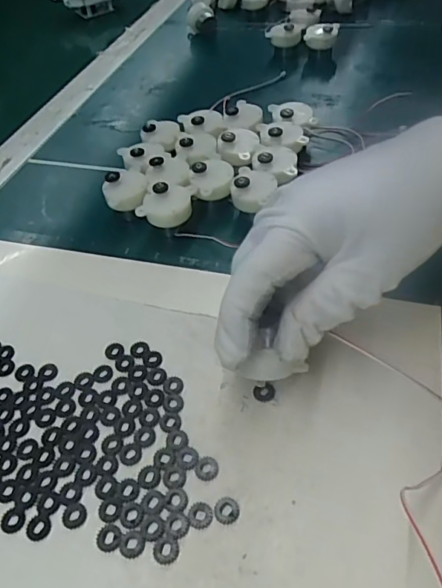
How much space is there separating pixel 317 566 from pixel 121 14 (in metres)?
0.720

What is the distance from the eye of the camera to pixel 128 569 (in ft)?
0.687

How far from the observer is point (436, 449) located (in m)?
0.230

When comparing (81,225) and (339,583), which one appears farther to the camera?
(81,225)

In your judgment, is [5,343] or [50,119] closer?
[5,343]

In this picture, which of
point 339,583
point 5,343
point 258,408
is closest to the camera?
point 339,583

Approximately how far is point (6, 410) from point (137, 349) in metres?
0.075

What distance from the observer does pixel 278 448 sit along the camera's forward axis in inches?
9.32

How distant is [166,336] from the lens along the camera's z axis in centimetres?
28.5

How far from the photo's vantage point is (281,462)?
23.2cm

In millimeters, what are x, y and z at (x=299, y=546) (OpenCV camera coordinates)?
(31, 102, 208)

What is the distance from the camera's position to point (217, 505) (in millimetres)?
222

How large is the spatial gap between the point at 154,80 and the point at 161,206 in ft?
0.795

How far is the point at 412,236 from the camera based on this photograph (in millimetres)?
223

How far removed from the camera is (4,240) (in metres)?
0.356

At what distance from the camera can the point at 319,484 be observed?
0.224 metres

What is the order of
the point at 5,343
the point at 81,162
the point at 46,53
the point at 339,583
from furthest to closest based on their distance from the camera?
the point at 46,53 → the point at 81,162 → the point at 5,343 → the point at 339,583

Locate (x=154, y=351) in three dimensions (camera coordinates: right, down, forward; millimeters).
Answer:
(-37, 32, 278)

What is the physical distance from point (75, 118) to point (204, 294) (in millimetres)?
268

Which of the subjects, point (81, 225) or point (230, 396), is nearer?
point (230, 396)

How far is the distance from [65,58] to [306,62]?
1.224 feet

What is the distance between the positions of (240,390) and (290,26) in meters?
0.402

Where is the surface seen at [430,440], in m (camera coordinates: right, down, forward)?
(0.096, 0.067, 0.233)
